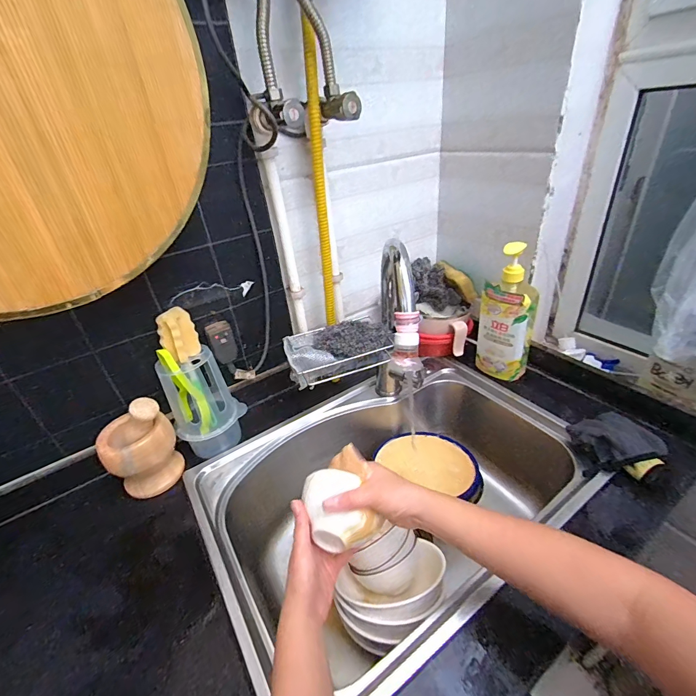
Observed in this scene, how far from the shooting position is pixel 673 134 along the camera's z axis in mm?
846

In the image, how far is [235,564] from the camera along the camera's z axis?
1.602ft

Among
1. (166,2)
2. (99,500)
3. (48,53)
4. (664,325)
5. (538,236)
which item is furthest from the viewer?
(538,236)

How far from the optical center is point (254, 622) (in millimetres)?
431

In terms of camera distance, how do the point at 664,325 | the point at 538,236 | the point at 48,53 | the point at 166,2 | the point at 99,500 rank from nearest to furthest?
the point at 48,53
the point at 166,2
the point at 664,325
the point at 99,500
the point at 538,236

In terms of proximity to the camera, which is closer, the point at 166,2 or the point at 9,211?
the point at 9,211

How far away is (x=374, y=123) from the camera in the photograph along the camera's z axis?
0.680m

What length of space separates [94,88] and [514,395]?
74.9cm

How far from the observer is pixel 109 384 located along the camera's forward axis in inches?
23.93

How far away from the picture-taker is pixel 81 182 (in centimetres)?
38.9

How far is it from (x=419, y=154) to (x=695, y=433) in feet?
2.277

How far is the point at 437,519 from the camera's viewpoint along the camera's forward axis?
15.63 inches

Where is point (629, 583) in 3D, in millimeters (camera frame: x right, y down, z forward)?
(235, 196, 305)

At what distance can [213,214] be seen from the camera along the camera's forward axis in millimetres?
586

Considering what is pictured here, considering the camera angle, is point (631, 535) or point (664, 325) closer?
point (664, 325)

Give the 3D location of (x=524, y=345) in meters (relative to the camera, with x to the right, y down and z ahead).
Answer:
(0.341, -0.004, 0.707)

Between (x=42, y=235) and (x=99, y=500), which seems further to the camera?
(x=99, y=500)

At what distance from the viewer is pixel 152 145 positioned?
0.426 metres

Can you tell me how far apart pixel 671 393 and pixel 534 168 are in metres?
0.435

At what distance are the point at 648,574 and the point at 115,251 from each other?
62.3 cm

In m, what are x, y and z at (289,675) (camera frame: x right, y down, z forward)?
(-0.054, 0.302, 0.336)

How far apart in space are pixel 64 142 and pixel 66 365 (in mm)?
343

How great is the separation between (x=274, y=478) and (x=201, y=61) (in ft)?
2.111
